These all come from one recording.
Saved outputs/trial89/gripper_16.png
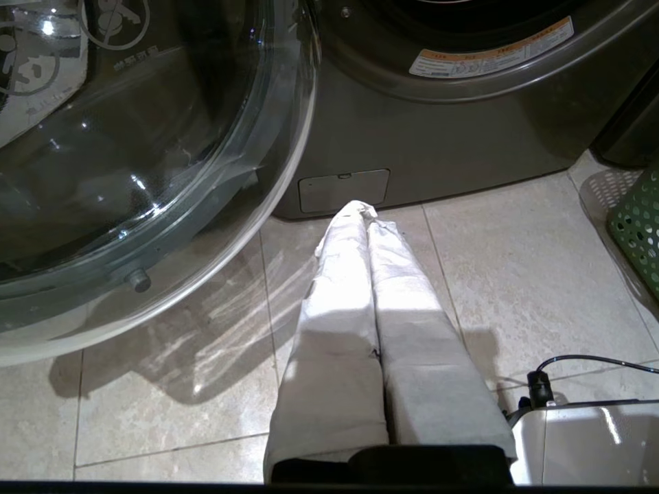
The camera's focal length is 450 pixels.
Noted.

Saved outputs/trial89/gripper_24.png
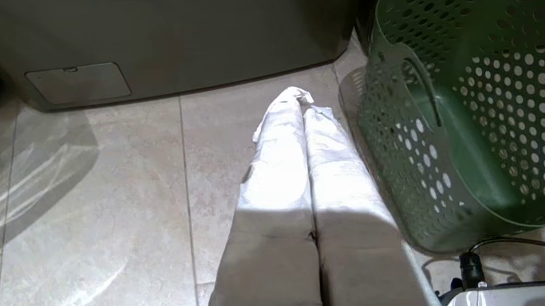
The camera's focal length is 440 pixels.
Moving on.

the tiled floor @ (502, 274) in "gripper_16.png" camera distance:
86 centimeters
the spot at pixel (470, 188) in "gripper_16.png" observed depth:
91 centimeters
